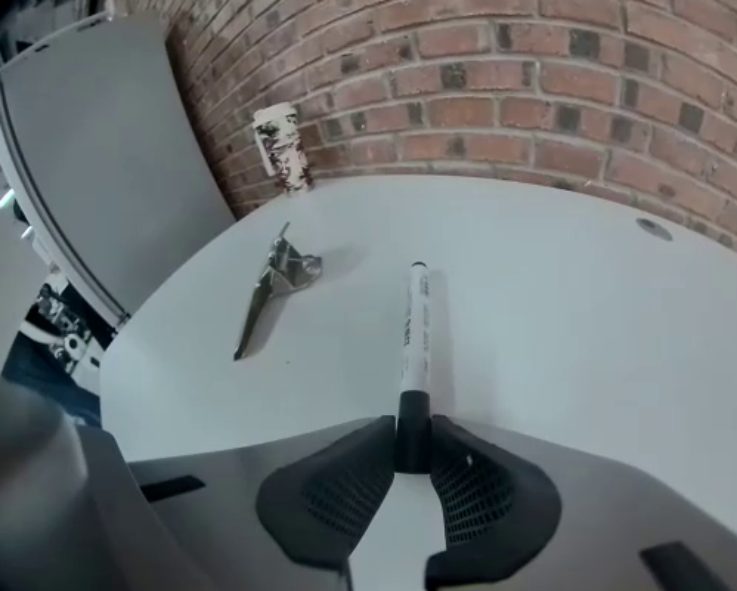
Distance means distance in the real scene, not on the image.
Prompt: Point column 610, row 277 to point column 412, row 491, how far?
Response: 22.0cm.

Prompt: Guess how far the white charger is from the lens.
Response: Not in view.

Prompt: Is a marker visible?
Response: Yes.

Prompt: Range to point column 330, row 396?
Response: 12.6cm.

